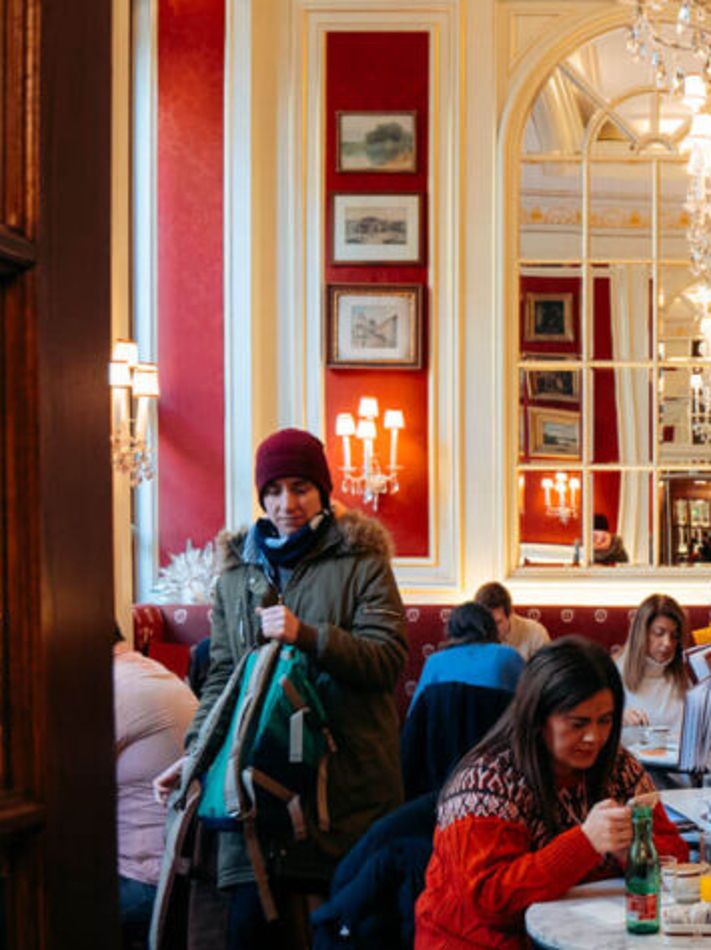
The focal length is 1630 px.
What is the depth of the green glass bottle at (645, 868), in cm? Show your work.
Opposite edges: (642, 800), (642, 935)
Real size ≈ 26.9 cm
Apparent size = 935 − 800 = 135 px
Depth = focal length × real size / apparent size = 1630 × 26.9 / 135 = 324.8 cm
